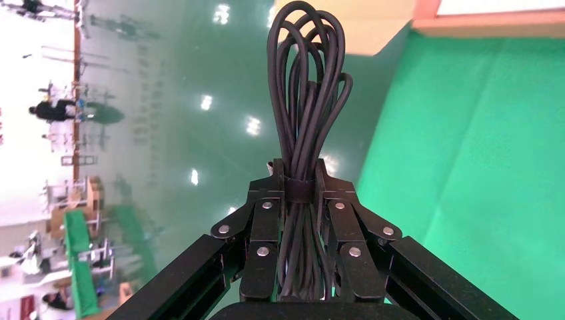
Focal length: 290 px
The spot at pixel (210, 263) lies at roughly 94 mm from the camera.
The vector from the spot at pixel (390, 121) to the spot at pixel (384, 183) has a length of 86 mm.
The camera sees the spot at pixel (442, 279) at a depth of 86 mm.
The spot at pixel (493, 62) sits 301 mm from the camera.
